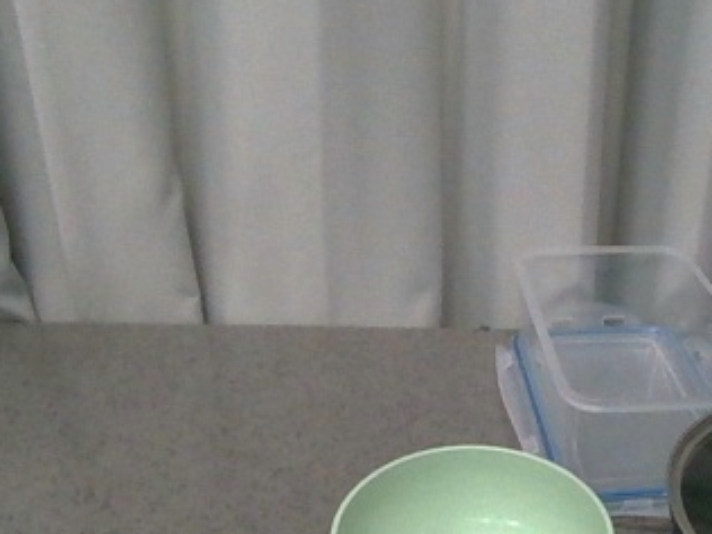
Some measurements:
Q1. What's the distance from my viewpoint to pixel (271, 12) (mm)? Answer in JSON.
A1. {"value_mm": 621}

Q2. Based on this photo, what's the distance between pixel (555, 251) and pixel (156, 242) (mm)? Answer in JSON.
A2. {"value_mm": 301}

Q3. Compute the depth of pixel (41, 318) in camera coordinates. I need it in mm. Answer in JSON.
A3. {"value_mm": 762}

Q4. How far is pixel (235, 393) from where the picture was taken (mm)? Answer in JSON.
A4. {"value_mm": 640}

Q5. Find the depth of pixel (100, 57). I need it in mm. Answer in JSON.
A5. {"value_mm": 644}

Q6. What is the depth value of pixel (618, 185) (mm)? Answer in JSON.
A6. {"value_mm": 685}

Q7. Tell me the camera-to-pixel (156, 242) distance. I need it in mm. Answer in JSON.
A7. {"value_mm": 705}

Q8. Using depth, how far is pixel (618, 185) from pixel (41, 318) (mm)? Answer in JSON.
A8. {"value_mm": 475}

